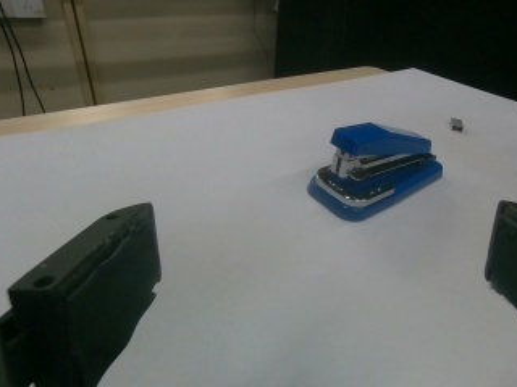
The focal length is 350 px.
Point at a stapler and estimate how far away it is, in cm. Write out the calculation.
Position in the image: (385, 165)
Endpoints: (348, 126), (390, 204)
Size in the image = √((390 - 348)² + (204 - 126)²) = 89 px
True size ≈ 7.1 cm
Distance = focal length · true size / size in the image = 350 · 7.1 / 89 = 27.9 cm
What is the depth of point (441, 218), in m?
0.28
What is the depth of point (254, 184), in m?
0.29
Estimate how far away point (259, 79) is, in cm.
178.8
